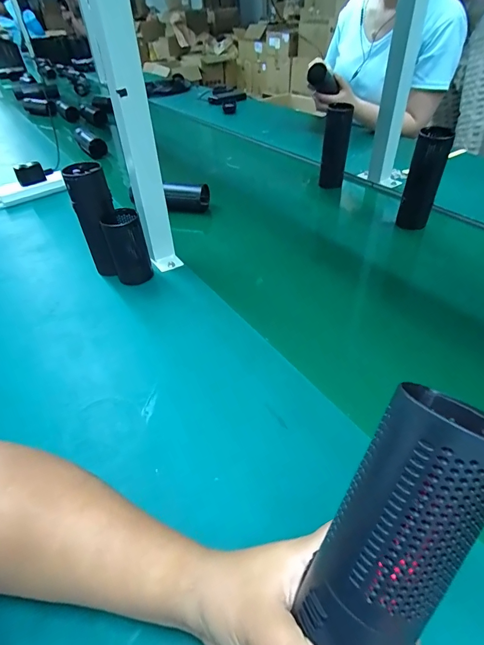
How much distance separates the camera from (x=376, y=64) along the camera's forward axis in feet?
3.534

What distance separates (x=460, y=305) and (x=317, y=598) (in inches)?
22.84

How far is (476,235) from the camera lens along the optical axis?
2.081 feet

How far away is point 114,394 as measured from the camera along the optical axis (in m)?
0.427

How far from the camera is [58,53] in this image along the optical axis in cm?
226.4

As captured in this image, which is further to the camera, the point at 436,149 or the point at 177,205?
the point at 177,205

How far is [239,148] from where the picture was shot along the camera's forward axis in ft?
4.091

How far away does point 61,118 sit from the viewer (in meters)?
1.528

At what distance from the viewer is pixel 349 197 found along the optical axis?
1.405m

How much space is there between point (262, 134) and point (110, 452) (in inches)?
44.63

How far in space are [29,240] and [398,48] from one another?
771 mm

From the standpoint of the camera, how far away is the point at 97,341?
1.601ft

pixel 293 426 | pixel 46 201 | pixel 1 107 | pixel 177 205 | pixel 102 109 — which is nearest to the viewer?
pixel 293 426

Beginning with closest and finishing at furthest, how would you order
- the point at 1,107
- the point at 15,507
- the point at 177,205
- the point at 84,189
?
the point at 15,507 < the point at 84,189 < the point at 177,205 < the point at 1,107

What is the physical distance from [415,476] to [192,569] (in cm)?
16.1

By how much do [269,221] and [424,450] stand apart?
2.329 ft

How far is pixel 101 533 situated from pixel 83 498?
31 mm

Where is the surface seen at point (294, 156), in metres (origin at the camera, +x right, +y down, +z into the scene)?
(0.162, -0.508, 1.154)

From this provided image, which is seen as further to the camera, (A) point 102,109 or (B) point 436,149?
(A) point 102,109

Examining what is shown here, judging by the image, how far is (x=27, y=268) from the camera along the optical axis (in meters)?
0.639

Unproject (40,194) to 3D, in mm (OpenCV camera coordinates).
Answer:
(-458, -292, 855)

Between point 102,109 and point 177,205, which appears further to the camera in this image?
point 102,109

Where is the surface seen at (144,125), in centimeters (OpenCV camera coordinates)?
(-13.0, -26.4, 50.4)
